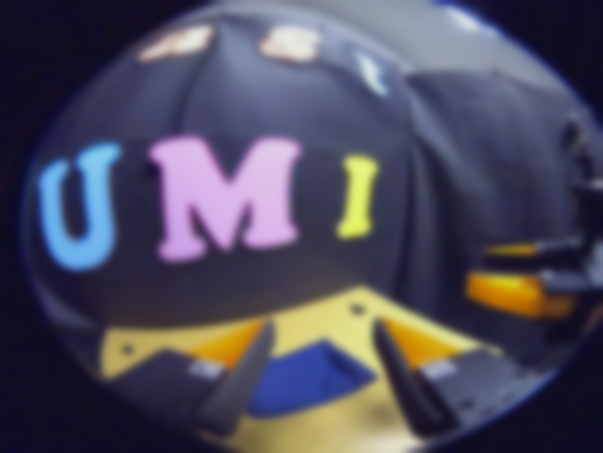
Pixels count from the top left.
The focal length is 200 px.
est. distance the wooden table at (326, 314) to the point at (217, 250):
429 millimetres
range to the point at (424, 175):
777 millimetres
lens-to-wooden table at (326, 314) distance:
622 millimetres
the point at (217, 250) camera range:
470 millimetres
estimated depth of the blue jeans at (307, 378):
352 millimetres
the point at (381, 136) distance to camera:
652 millimetres
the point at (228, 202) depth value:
447 millimetres
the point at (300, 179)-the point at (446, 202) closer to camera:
The point at (300, 179)
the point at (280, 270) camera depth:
575 millimetres
